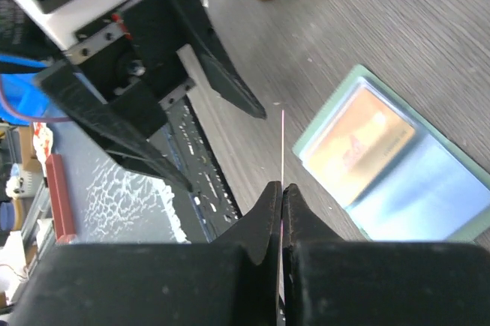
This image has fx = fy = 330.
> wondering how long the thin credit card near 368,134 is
Approx. 8.6 cm.
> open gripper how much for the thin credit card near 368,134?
Approx. 5.8 cm.
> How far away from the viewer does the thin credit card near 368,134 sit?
Approx. 26.1 cm.
